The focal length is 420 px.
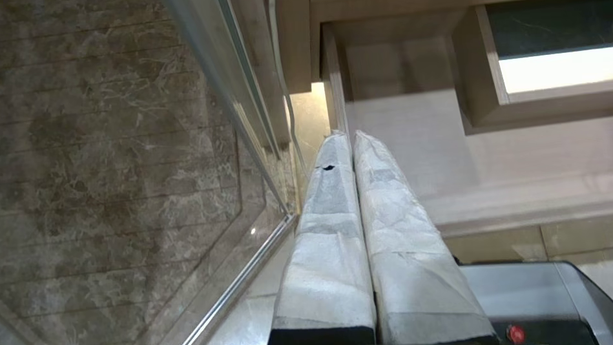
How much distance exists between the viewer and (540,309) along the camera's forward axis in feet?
2.35

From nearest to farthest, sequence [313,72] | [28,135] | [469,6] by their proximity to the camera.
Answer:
[469,6], [313,72], [28,135]

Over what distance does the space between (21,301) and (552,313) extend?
106.0 cm

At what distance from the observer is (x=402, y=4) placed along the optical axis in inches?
24.20

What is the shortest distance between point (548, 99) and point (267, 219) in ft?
1.97

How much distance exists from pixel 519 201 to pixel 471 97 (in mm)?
206

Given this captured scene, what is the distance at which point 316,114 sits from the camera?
3.395 feet

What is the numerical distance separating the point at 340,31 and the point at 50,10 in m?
0.82

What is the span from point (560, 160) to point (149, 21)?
0.99 metres

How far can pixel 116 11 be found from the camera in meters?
1.09

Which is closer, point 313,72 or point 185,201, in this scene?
point 313,72

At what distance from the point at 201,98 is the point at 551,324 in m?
0.87

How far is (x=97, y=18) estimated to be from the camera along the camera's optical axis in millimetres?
1081

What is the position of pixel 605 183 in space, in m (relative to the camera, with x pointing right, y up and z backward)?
(0.550, -0.020, -0.765)

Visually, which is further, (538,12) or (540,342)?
(538,12)

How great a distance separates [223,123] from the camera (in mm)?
1017

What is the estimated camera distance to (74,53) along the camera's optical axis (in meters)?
1.06

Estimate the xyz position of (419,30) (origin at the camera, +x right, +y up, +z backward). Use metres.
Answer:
(0.205, 0.259, -0.763)

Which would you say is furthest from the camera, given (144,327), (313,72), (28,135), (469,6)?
(28,135)

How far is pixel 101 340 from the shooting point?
0.90 metres

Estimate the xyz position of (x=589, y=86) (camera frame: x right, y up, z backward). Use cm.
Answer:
(45.3, 13.7, -66.4)

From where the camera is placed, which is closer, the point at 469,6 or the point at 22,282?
the point at 469,6

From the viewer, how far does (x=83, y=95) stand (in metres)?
1.04
